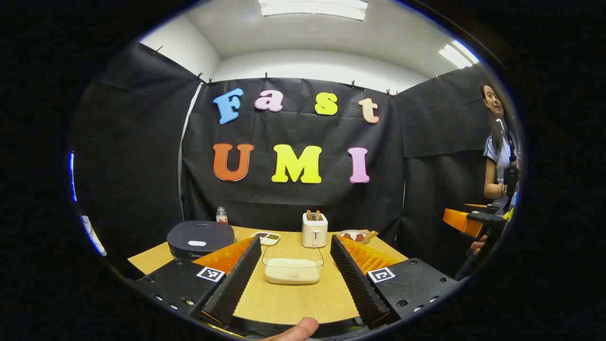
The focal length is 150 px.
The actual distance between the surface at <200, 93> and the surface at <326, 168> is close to 1311 mm.
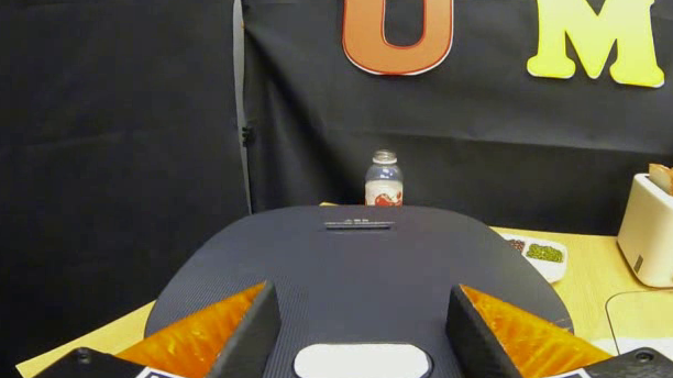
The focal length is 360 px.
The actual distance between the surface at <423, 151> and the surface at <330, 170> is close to 241 mm.
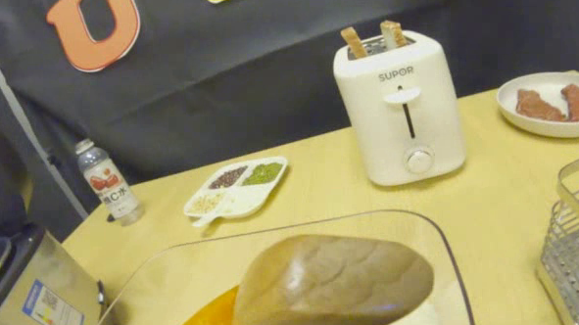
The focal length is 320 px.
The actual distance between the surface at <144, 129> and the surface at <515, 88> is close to 853 mm.
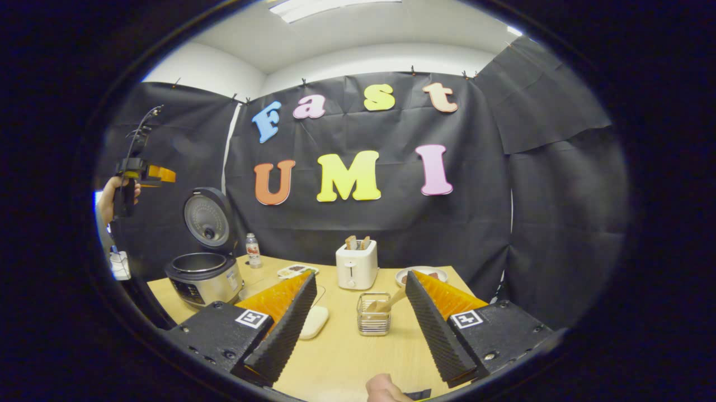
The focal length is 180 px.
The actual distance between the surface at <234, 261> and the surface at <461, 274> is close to 1063 mm.
